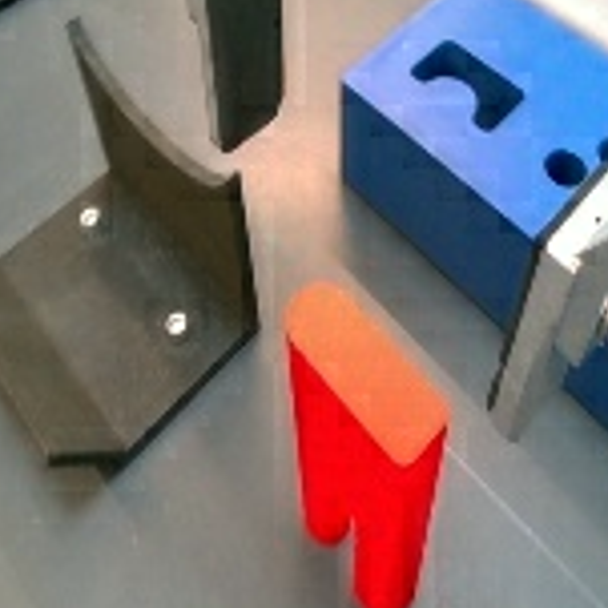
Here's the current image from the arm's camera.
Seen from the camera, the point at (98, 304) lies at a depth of 12.3 inches.
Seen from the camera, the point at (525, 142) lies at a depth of 11.3 inches.
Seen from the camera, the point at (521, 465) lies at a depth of 10.5 inches.
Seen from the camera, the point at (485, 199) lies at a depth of 10.7 inches.
